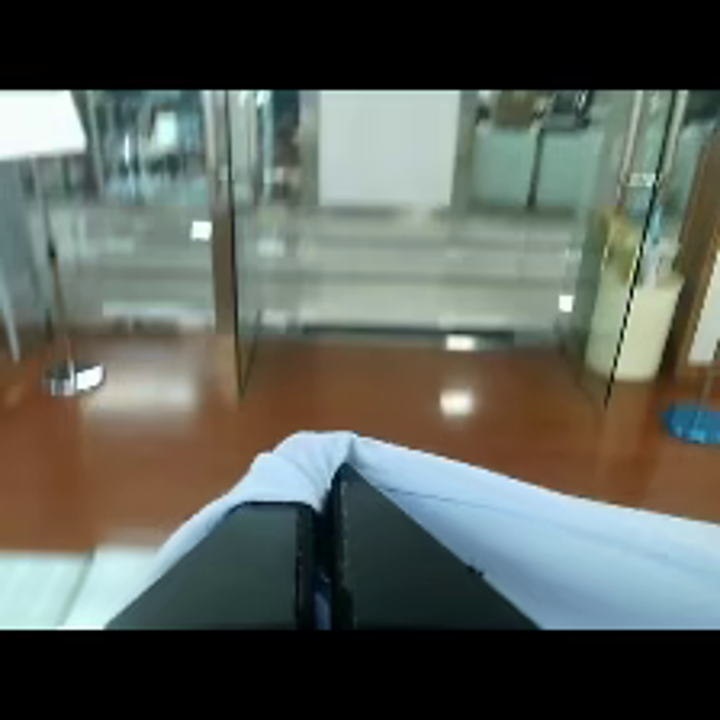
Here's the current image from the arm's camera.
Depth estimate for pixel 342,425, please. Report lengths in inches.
The camera is 52.7 inches from pixel 342,425.
